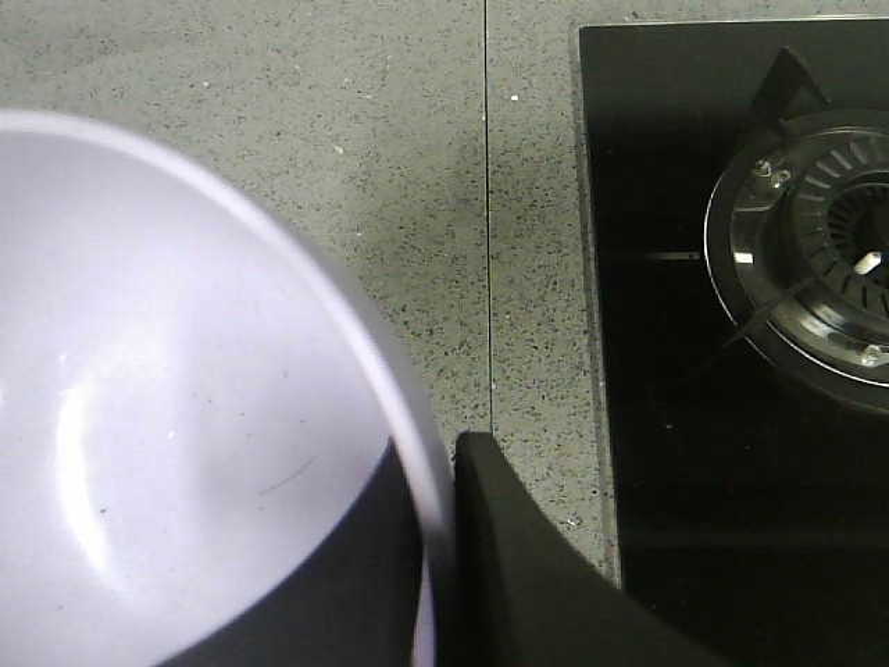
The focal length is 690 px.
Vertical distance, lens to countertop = 35.8 centimeters
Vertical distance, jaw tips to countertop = 23.6 centimeters
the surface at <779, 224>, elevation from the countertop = 1.9 centimeters
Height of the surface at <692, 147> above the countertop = 0.0 centimeters
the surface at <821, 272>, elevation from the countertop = 3.2 centimeters
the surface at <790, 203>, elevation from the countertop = 2.8 centimeters
